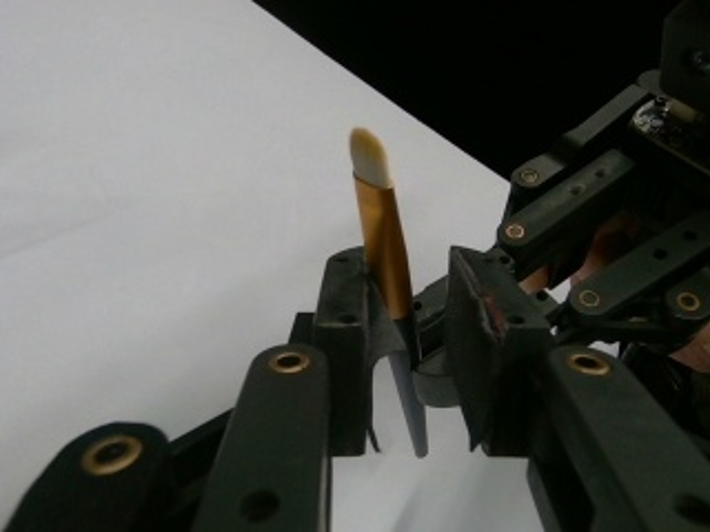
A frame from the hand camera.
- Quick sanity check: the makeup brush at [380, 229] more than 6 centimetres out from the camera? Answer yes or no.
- yes
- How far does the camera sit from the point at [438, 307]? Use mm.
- about 127 millimetres
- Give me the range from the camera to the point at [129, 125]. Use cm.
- about 28.7 centimetres
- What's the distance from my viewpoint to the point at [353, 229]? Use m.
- about 0.309 metres
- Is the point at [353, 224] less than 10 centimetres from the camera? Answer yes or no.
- no
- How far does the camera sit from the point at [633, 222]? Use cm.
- about 15.3 centimetres
